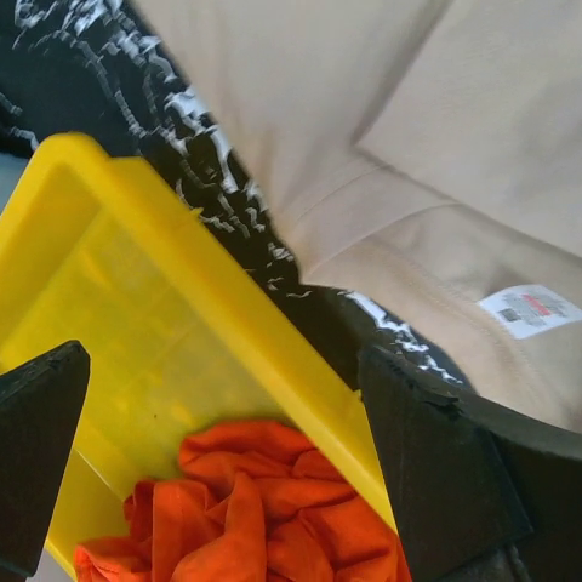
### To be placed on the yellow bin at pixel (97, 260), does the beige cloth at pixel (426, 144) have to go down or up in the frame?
down

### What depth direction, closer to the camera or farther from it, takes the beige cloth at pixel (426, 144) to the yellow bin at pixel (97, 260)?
farther

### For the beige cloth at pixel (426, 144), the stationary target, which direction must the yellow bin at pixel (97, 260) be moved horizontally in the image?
right

